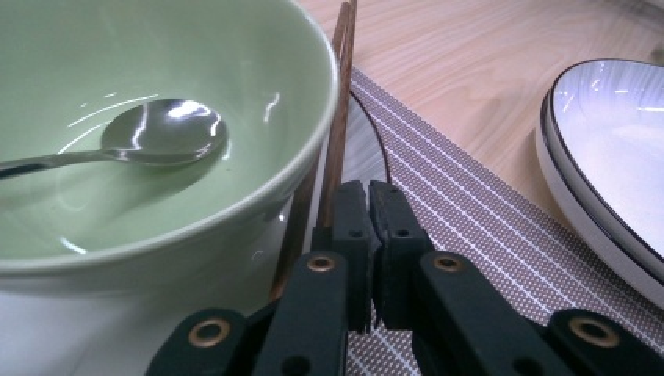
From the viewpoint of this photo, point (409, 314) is 7.8 centimetres away.
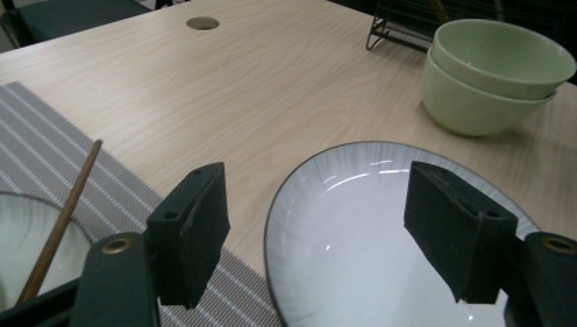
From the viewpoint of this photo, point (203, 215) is 7.7 centimetres away.
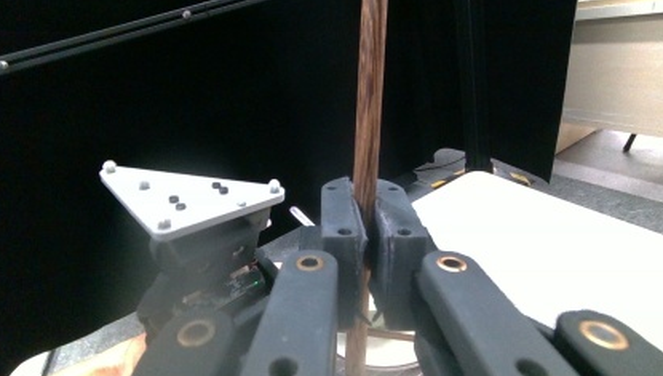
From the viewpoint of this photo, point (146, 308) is 16.9 centimetres away.
